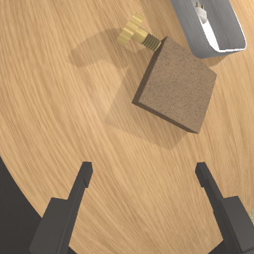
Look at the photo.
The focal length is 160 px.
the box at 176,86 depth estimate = 8 in
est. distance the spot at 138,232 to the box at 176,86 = 10 in
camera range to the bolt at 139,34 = 7 in
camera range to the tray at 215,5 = 10 in
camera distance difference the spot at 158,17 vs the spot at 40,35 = 2 in
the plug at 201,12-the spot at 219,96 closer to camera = the plug at 201,12
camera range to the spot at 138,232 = 9 in
